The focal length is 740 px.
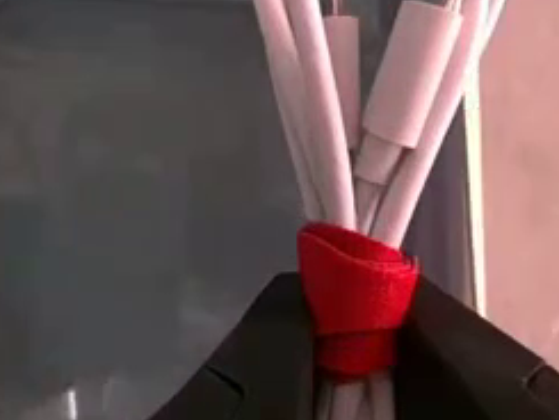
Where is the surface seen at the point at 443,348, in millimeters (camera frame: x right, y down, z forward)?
(18, 15, 79)

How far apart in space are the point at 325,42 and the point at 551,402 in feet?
0.192

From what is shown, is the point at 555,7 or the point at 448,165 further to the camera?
the point at 555,7

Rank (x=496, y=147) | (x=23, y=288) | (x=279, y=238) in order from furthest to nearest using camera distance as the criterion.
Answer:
(x=496, y=147)
(x=279, y=238)
(x=23, y=288)

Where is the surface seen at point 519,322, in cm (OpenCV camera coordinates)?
(9.1, 4.3, 28.2)

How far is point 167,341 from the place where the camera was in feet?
0.747

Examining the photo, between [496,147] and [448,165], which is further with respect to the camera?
[496,147]

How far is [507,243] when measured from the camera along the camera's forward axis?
27.9cm

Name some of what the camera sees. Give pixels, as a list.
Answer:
- red tie [357,302]

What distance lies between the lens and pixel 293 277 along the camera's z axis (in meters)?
0.101

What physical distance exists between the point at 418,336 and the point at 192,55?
0.540 feet

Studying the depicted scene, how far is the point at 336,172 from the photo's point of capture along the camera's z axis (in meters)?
0.100

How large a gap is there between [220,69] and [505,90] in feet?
0.375

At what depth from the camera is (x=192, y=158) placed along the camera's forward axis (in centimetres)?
23.1

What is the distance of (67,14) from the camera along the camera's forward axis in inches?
8.49

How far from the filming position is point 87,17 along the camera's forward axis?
218 millimetres

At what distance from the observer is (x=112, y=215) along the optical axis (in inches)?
8.69
